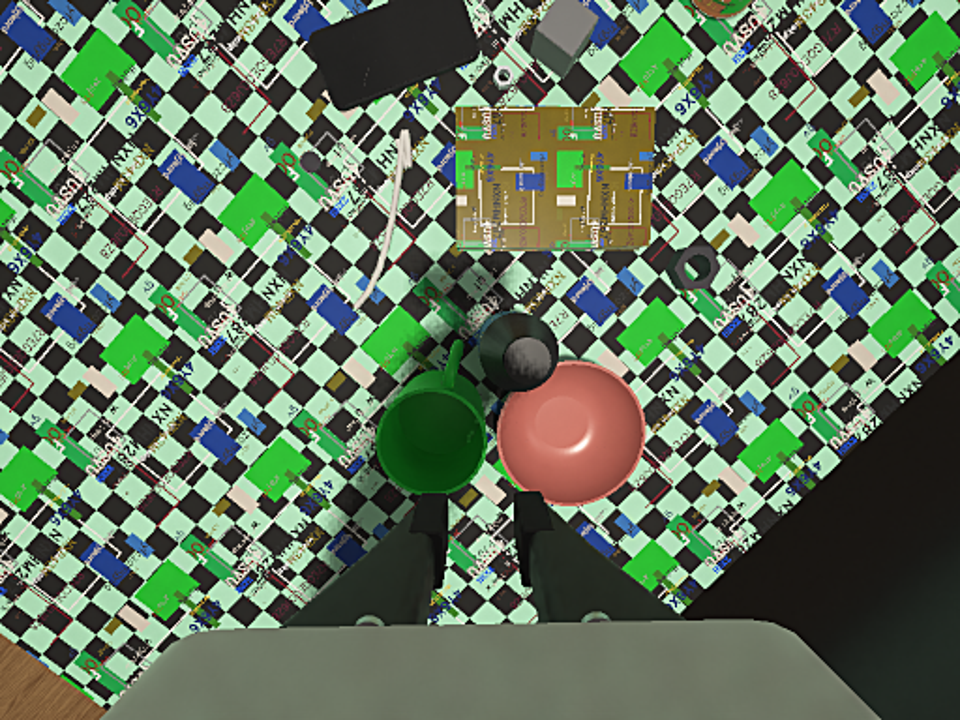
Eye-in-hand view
The end effector points straight at the nut located at [507, 72] after shifting 3 cm to the right and 28 cm up.
Moving straight along its axis, the tool tip reaches the level of the book after 28 cm.
To aim directly at the bottle, the end effector must shift, in its own camera frame, up.
In the camera picture, the jaws need to travel toward the spot at pixel [443, 304] by going up.
In my own camera frame, to point at the coin I have to go up.
To bring the tool in line with the nut located at [704, 263], nudge it right.
For the fingertips to be even with the nut located at [704, 263], the arm must advance 30 cm.
